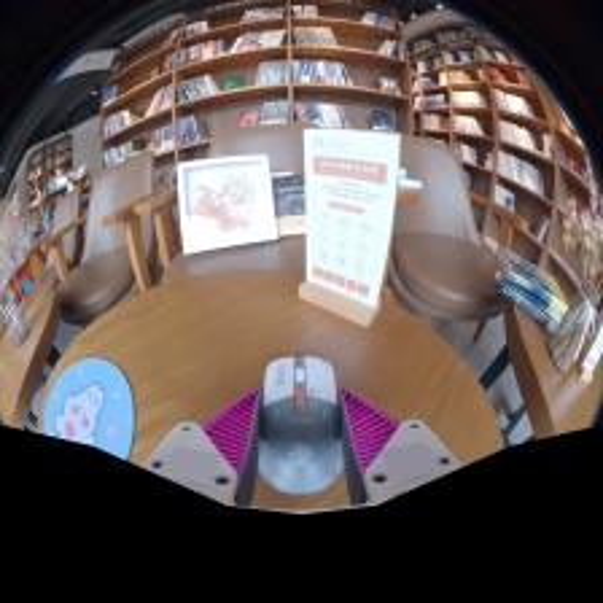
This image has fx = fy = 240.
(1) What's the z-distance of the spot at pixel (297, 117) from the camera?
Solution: 122.5 cm.
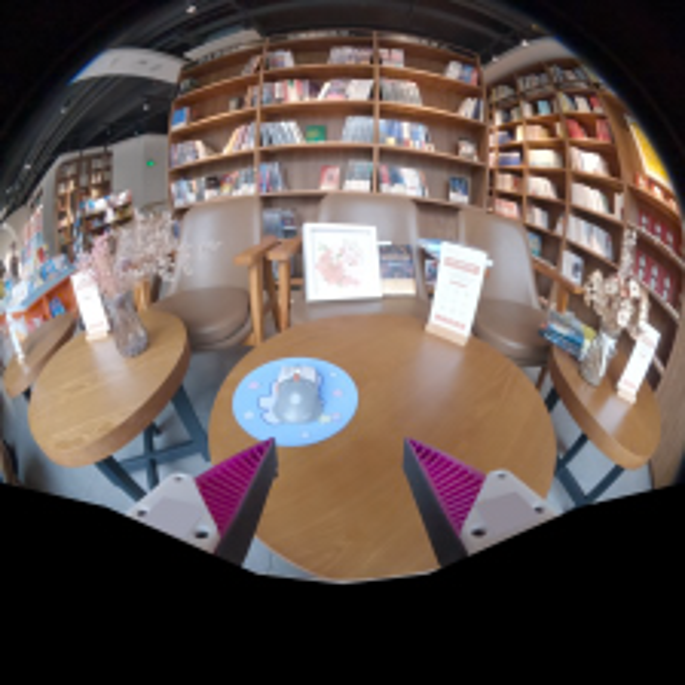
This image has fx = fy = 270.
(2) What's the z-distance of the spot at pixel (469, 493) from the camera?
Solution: 8.7 cm.
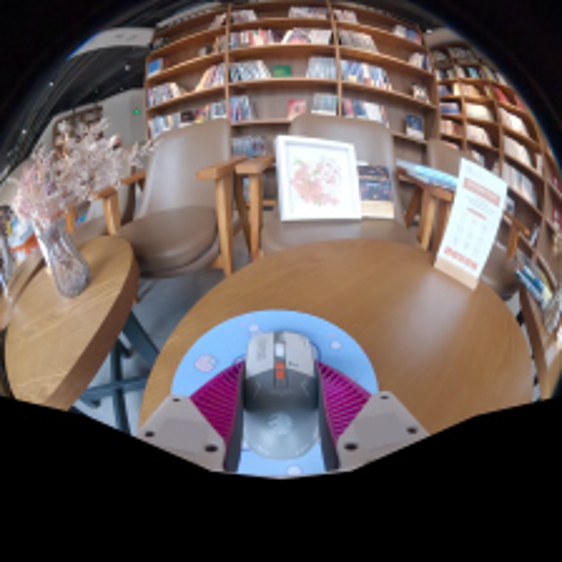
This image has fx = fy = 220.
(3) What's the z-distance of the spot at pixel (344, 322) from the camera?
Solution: 25.3 cm.
